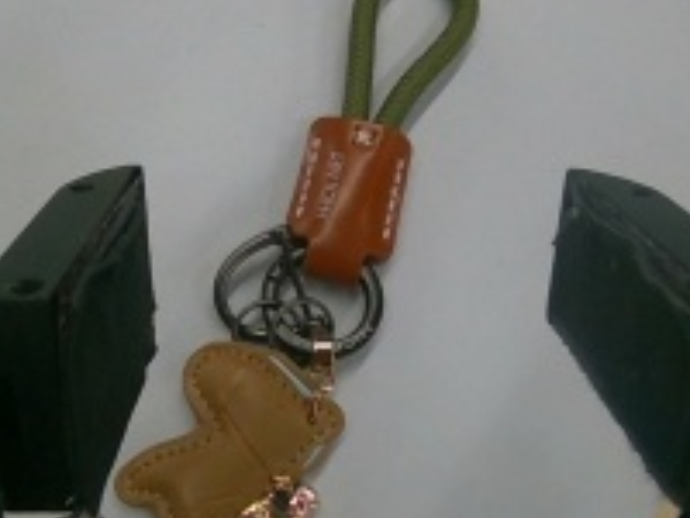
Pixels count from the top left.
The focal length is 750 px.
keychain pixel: (336, 236)
